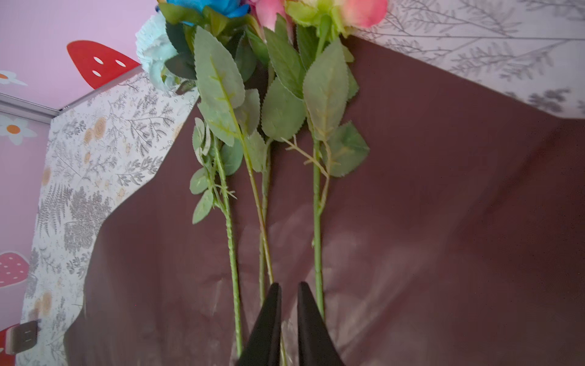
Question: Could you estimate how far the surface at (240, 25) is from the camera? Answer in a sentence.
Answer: The estimated depth of the surface at (240, 25) from the camera is 6.6 in.

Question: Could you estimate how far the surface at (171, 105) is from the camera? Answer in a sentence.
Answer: The estimated depth of the surface at (171, 105) from the camera is 10.8 in.

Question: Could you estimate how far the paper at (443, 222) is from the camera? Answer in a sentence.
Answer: The estimated depth of the paper at (443, 222) from the camera is 5.1 in.

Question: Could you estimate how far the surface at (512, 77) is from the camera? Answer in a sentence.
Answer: The estimated depth of the surface at (512, 77) from the camera is 4.9 in.

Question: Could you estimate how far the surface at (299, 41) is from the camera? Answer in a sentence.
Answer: The estimated depth of the surface at (299, 41) from the camera is 6.3 in.

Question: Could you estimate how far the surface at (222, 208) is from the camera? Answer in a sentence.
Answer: The estimated depth of the surface at (222, 208) from the camera is 7.8 in.

